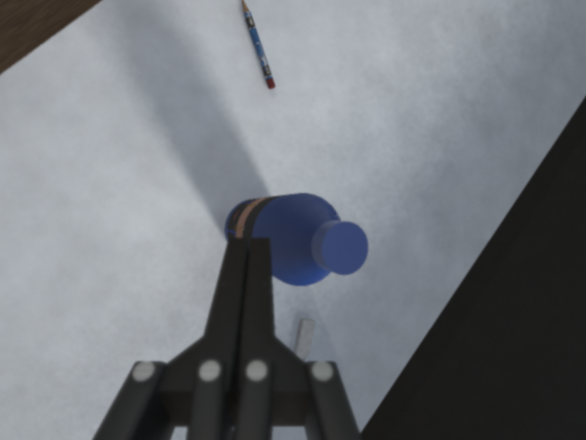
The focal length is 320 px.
- real distance point (x=384, y=136) to the bottle at (x=300, y=236): 268 mm.
- shallower of the bottle at (x=300, y=236) and point (x=258, y=35): The bottle at (x=300, y=236).
- point (x=286, y=370)-to-pen at (x=257, y=46) depth gap: 257 mm.
- the plug at (x=304, y=337) camera distance: 364 mm.
- the pen at (x=257, y=46)–the plug at (x=304, y=337) distance: 323 mm.
